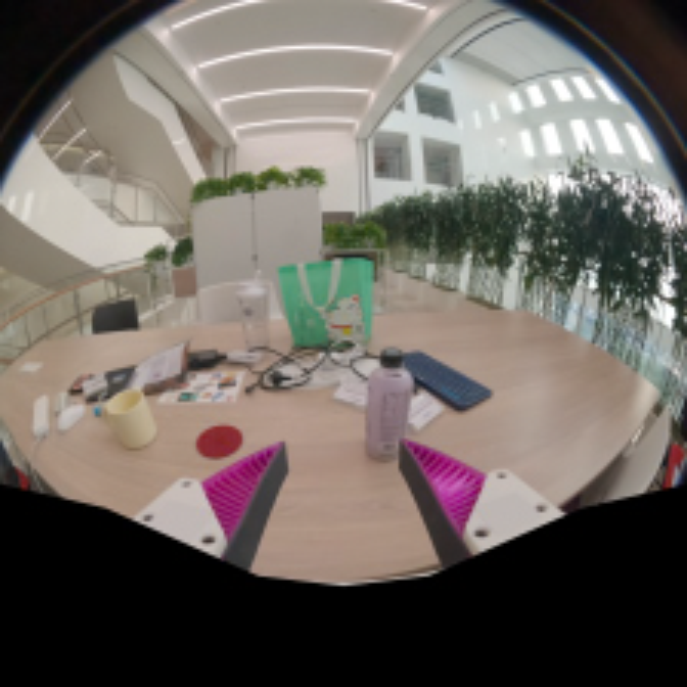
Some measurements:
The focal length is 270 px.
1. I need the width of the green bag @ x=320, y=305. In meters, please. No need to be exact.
0.26 meters
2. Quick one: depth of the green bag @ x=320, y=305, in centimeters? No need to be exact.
76 centimeters
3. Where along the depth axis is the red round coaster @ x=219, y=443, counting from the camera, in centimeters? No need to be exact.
41 centimeters
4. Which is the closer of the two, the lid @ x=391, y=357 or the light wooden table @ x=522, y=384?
The lid
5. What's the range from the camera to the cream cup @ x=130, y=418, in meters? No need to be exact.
0.34 meters
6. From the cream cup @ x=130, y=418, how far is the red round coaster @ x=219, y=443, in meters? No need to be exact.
0.18 meters
